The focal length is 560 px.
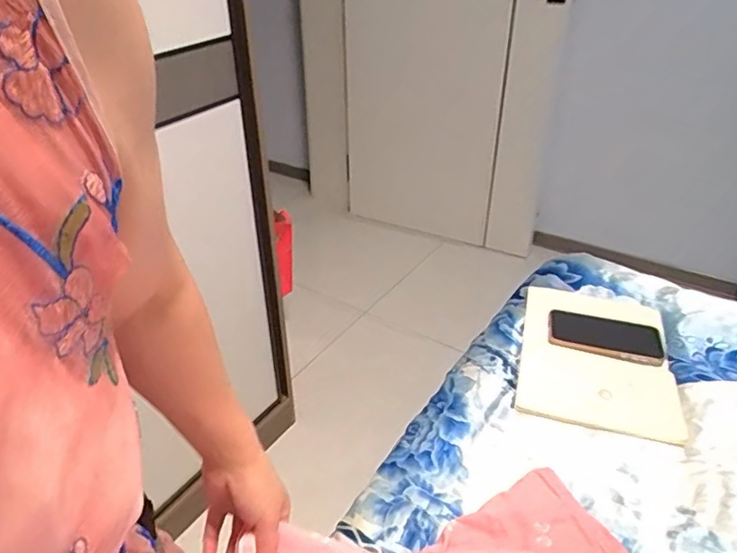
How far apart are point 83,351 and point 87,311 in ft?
0.050

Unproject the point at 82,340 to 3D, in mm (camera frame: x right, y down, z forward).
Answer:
(-107, 24, 197)

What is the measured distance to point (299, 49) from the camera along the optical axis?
2.332 m

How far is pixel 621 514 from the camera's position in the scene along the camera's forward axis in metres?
0.689

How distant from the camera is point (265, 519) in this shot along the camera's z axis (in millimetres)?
503

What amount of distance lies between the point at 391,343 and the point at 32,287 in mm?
1906

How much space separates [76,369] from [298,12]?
2.283 m

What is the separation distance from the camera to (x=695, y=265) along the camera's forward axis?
2.518 m

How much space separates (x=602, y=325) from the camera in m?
0.980

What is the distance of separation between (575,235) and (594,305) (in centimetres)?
184.2

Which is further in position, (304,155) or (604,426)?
(304,155)

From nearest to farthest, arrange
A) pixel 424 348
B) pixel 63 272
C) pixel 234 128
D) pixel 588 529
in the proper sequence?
pixel 63 272 < pixel 588 529 < pixel 234 128 < pixel 424 348

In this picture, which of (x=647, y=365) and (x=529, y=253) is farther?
(x=529, y=253)

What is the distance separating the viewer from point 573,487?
0.709m

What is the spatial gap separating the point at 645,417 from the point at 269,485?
564mm

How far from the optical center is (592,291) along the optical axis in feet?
3.494

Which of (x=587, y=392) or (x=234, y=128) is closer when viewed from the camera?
(x=587, y=392)

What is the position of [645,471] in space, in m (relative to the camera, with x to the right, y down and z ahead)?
(0.346, 0.247, 0.745)

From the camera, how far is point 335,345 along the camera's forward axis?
2109 mm

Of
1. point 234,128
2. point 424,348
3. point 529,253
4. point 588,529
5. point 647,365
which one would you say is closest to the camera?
point 588,529

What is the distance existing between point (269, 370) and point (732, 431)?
0.918m

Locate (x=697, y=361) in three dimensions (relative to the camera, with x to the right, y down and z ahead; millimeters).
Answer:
(513, 134, 938)

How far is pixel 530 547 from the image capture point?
24.53 inches
